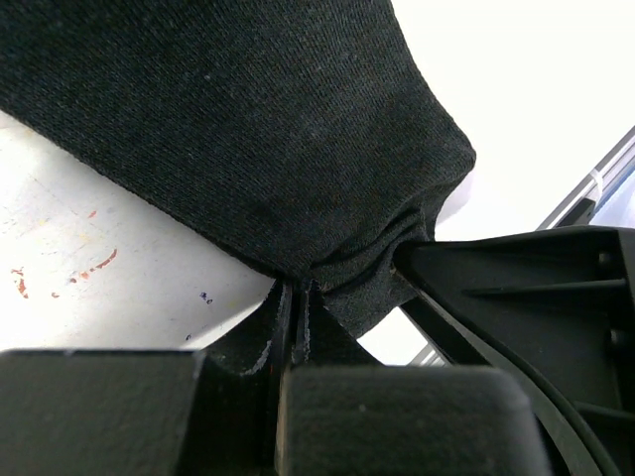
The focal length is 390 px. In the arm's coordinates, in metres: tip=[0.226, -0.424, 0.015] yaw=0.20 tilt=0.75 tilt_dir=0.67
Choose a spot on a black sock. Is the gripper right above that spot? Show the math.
Black sock: pixel (248, 129)
Going straight down, the gripper lands at: (291, 278)
Offset right in the picture: about -0.016 m
Offset up in the picture: about 0.063 m
Picture right, in the arm's axes = (cos(yaw), sin(yaw)) = (cos(0.20), sin(0.20)) = (0.980, 0.199)
Picture up, in the arm's axes = (-sin(yaw), cos(yaw)) = (-0.199, 0.980)
Move = offset right * picture right + offset up * picture up = -0.016 * (0.980, 0.199) + 0.063 * (-0.199, 0.980) = (-0.028, 0.059) m
Target = tip + move = (0.226, -0.424) + (-0.028, 0.059) = (0.198, -0.365) m
Distance to move = sqrt((-0.028)^2 + 0.059^2) = 0.065 m
Lined up (within 0.02 m)? 0.065 >= 0.02, so no
